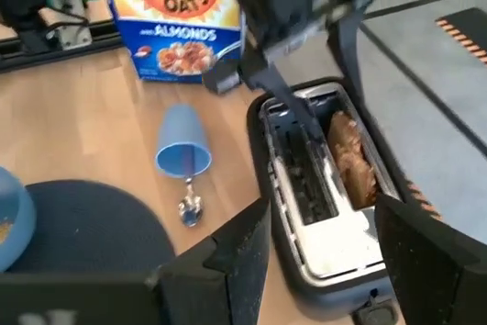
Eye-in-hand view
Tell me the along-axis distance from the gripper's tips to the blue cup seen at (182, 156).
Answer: 35.5 centimeters
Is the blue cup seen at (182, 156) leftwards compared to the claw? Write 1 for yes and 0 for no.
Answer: 1
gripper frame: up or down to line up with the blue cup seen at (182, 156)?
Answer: down
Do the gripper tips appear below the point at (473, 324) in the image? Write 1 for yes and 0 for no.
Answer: 0
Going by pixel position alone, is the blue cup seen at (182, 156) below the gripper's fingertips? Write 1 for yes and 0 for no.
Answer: 0
